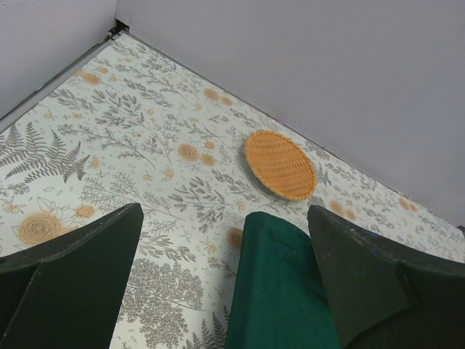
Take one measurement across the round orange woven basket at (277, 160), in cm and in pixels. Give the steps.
True size ≈ 17.8 cm
Opposite edges: (251, 135), (311, 195)
Apparent size = √((311 − 251)² + (195 − 135)²) = 85 px
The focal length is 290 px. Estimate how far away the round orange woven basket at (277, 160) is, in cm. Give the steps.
Depth = focal length × true size ÷ apparent size = 290 × 17.8 ÷ 85 = 60.7 cm
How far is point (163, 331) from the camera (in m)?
0.344
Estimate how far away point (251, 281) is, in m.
0.360
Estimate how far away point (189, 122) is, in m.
0.574
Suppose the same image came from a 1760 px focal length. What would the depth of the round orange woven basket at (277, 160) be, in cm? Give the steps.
Depth = focal length × true size ÷ apparent size = 1760 × 17.8 ÷ 85 = 368.6 cm
